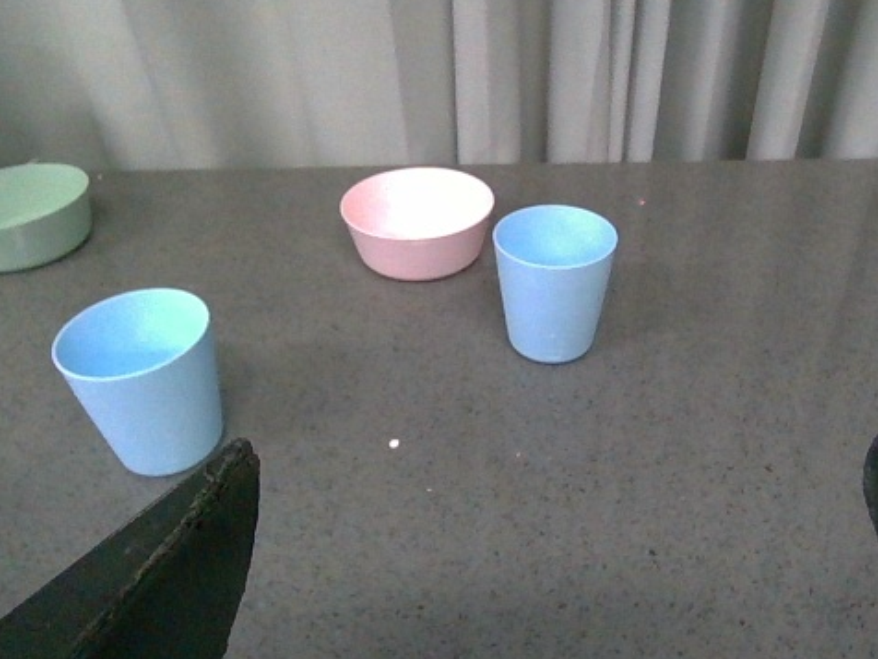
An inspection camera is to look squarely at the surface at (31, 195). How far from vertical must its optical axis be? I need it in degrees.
40
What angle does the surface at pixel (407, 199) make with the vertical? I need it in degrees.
37
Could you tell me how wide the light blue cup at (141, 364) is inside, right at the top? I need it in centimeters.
6.8
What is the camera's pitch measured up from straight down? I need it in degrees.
54
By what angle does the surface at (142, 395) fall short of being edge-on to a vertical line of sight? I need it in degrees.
7
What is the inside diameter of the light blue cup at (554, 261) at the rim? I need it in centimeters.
7.3
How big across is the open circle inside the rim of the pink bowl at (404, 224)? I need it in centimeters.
11.8
